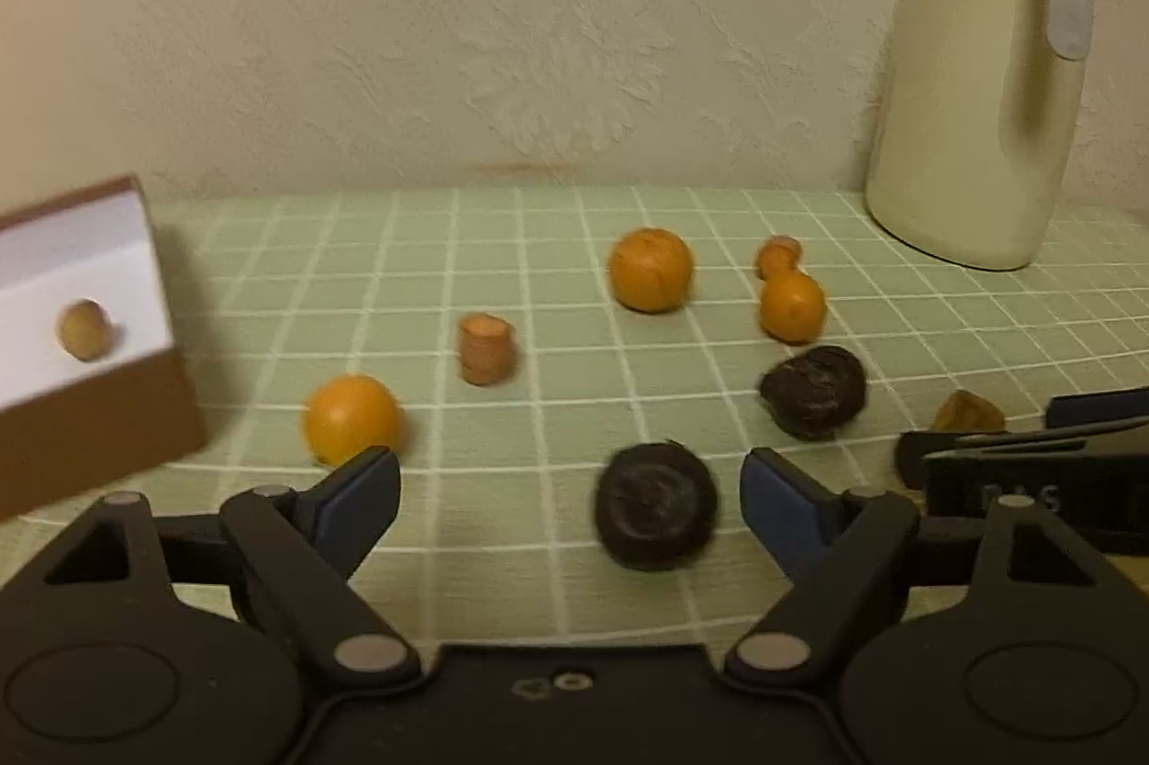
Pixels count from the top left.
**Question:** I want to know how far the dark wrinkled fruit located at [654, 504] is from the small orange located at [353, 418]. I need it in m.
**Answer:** Around 0.100 metres.

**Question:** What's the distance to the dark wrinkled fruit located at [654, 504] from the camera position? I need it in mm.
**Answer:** Around 193 millimetres.

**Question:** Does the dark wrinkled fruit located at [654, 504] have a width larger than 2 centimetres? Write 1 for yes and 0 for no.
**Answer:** 1

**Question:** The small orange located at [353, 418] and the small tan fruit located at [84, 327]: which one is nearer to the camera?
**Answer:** The small orange.

